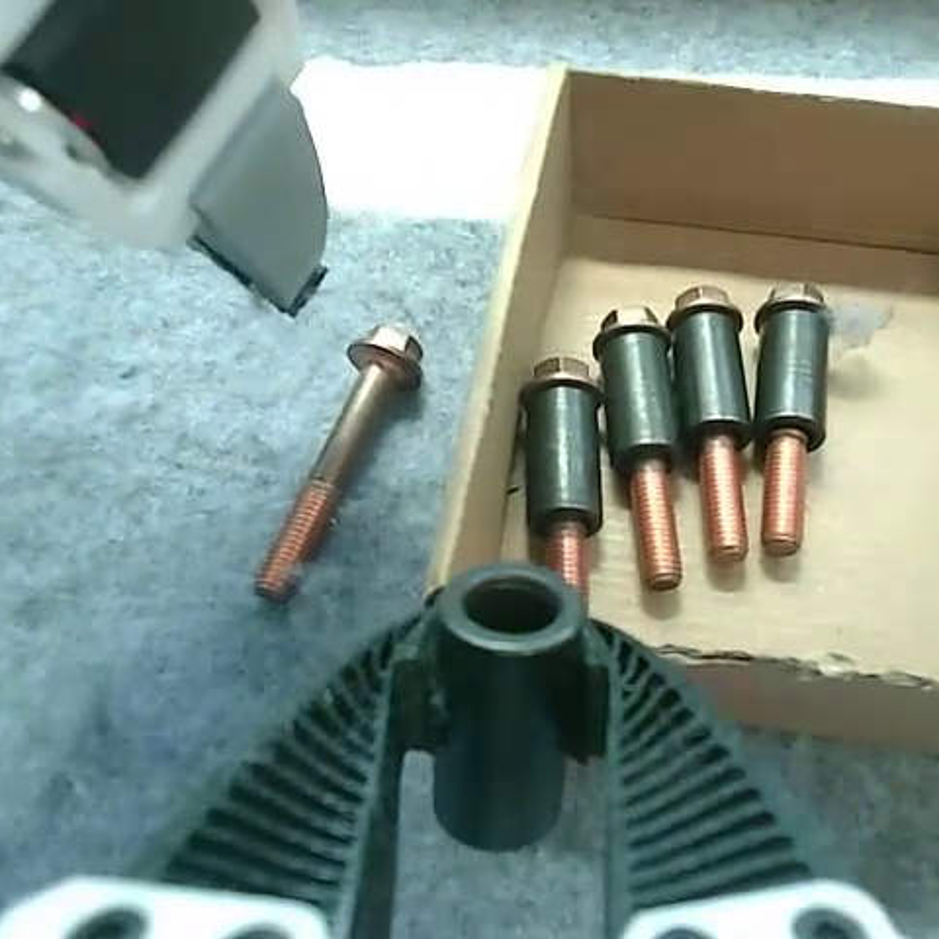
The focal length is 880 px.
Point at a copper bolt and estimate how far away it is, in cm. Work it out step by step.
Pixel: (789, 445)
Edges: (781, 556), (787, 429)
Size in the image = sqrt((787 - 781)^2 + (556 - 429)^2) = 127 px
Real size: about 3.2 cm
Depth = focal length * real size / size in the image = 880 * 3.2 / 127 = 22.2 cm
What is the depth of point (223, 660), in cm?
19.7
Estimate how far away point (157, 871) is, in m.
0.076
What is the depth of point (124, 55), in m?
0.109
